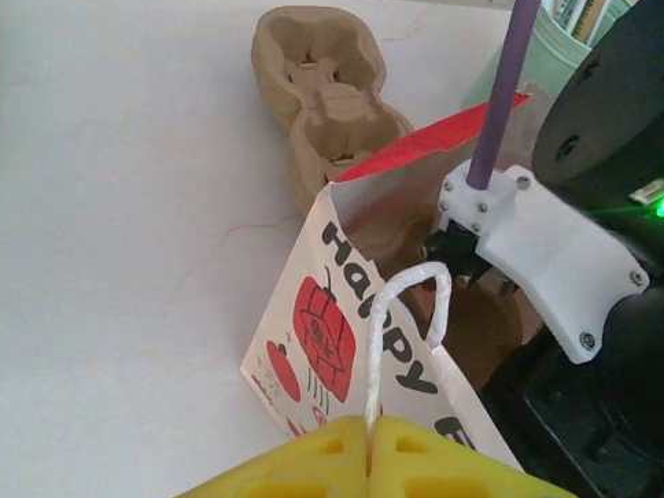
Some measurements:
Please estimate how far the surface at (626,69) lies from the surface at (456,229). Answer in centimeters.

9.5 cm

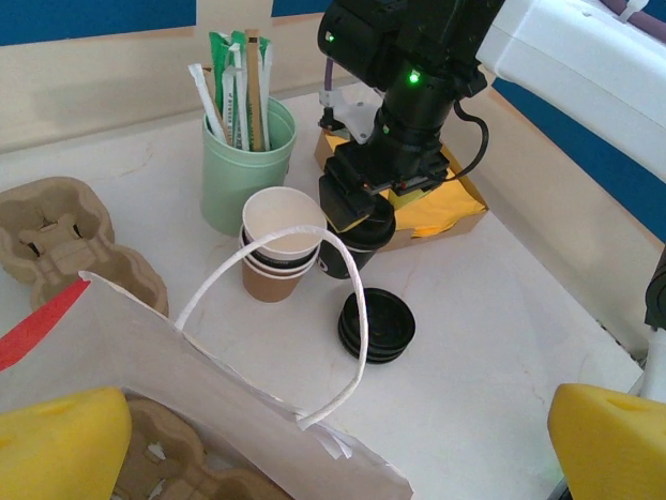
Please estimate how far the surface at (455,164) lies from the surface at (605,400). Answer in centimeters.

65.7 cm

